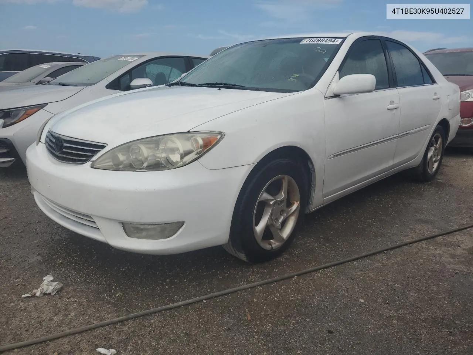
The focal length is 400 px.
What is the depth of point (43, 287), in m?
2.186
